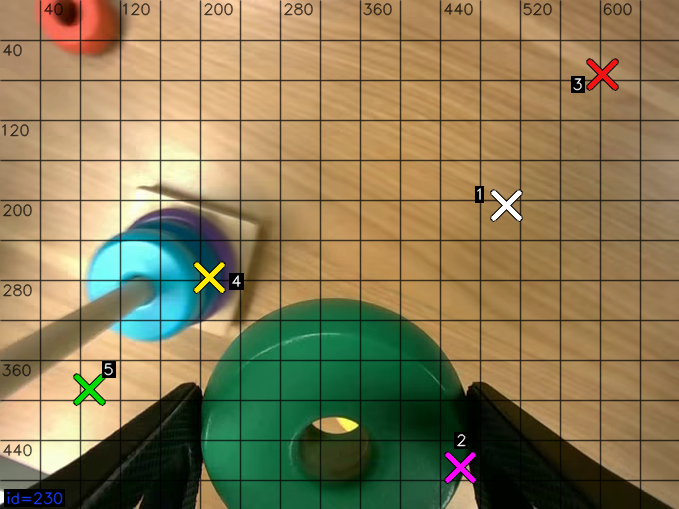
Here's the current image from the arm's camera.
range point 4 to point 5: 17 centimetres.
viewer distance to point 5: 32 centimetres.
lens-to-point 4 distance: 24 centimetres.
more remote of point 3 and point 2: Point 3.
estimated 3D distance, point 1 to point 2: 24 centimetres.
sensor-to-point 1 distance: 28 centimetres.
